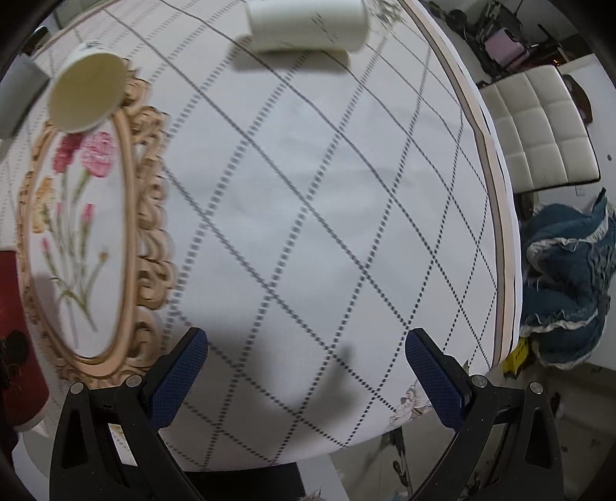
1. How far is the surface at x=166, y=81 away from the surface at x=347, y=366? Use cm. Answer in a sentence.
The surface at x=166, y=81 and the surface at x=347, y=366 sit about 28.1 cm from each other.
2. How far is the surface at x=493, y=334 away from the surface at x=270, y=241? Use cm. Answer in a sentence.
The surface at x=493, y=334 and the surface at x=270, y=241 sit about 27.3 cm from each other.
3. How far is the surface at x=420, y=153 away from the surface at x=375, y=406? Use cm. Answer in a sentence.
The surface at x=420, y=153 and the surface at x=375, y=406 sit about 22.7 cm from each other.
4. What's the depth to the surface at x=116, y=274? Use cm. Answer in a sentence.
From the lens, the surface at x=116, y=274 is about 13.2 cm away.
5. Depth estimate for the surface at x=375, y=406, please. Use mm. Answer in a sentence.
From where the picture was taken, the surface at x=375, y=406 is about 177 mm away.
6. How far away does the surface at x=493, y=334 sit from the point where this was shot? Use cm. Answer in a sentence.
The distance from the camera to the surface at x=493, y=334 is 20.8 cm.
